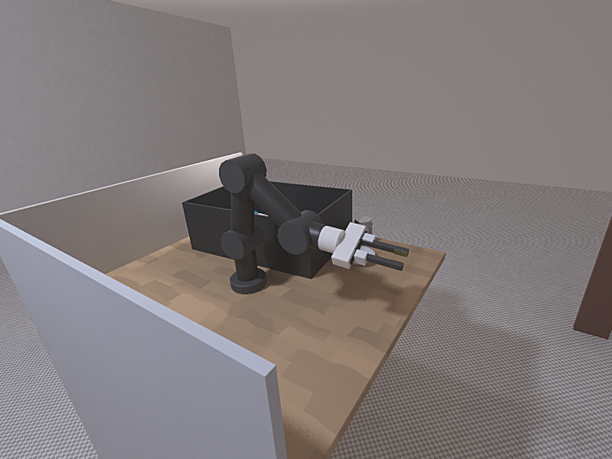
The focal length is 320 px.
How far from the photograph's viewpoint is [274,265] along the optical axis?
1.235 m

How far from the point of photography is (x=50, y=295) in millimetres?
833

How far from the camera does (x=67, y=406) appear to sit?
171.0cm

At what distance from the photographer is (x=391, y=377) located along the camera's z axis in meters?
1.755

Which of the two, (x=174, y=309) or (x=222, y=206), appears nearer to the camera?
(x=174, y=309)

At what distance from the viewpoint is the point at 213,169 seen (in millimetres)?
1627

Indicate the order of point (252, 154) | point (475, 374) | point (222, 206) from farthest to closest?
1. point (475, 374)
2. point (222, 206)
3. point (252, 154)

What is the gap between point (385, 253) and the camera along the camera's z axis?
1.314 meters

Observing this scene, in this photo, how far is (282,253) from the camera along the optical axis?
118.9 cm

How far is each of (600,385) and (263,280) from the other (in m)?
1.834

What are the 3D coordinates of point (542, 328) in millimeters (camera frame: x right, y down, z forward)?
(1491, 622, 2030)

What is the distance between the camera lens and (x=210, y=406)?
1.632ft

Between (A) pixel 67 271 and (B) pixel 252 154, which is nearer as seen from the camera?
(A) pixel 67 271

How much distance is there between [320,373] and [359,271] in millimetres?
488

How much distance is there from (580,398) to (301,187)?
1711 millimetres

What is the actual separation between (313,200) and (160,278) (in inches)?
28.42

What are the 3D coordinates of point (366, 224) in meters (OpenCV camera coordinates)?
(0.253, -0.020, 1.361)

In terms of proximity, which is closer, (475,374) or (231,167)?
(231,167)

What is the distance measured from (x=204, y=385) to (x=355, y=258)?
482 mm

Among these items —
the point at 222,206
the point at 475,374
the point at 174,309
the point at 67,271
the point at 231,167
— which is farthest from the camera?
the point at 475,374

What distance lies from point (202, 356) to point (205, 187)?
1.268m

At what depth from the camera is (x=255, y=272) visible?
1120 millimetres

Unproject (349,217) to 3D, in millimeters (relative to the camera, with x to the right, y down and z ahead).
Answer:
(192, -52, 1421)
